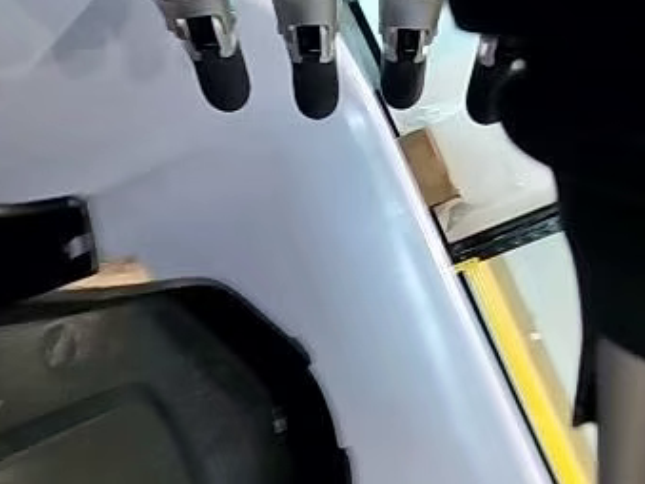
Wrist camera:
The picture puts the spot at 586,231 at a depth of 6.4 cm.
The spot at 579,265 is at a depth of 6.9 cm.
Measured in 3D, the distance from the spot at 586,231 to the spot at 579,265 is 0.6 cm.
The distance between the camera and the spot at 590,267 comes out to 6.7 cm.
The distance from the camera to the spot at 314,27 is 14.5 cm.
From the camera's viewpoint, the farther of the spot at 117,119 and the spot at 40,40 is the spot at 117,119.
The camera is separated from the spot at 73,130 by 19.2 cm.
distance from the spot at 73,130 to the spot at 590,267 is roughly 17.1 cm
